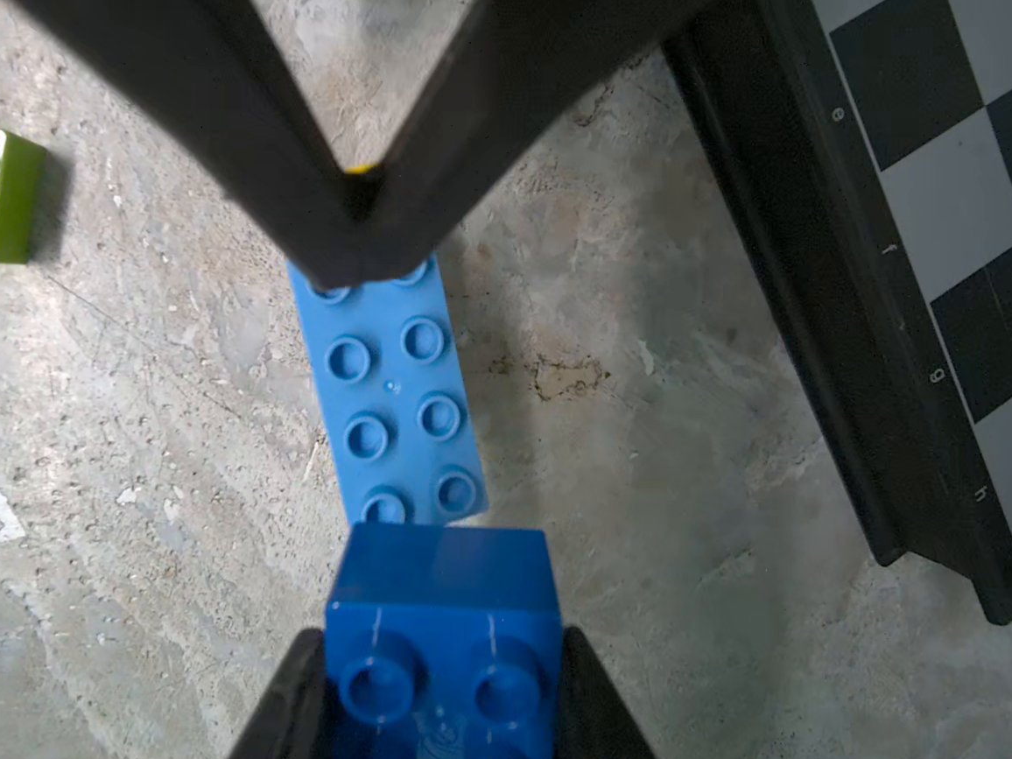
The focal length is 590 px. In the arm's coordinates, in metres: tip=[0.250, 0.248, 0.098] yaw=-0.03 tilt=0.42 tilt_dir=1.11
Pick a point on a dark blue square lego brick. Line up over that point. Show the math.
Dark blue square lego brick: at (441, 603)
Where the gripper would land: (434, 658)
Offset right in the image ≈ -0.003 m
Offset up in the image ≈ 0.018 m
Image right, in the arm's axes = (cos(yaw), sin(yaw)) = (cos(-0.03), sin(-0.03)) = (1.000, -0.030)
Image up, in the arm's axes = (-sin(yaw), cos(yaw)) = (0.030, 1.000)
Move = offset right × image right + offset up × image up = -0.003 × (1.000, -0.030) + 0.018 × (0.030, 1.000) = (-0.002, 0.018) m
Target = tip + move = (0.250, 0.248) + (-0.002, 0.018) = (0.248, 0.266) m
Length of the move = √((-0.002)² + 0.018²) = 0.018 m
Lined up to begin with (within 0.02 m)? 0.018 < 0.02, so yes
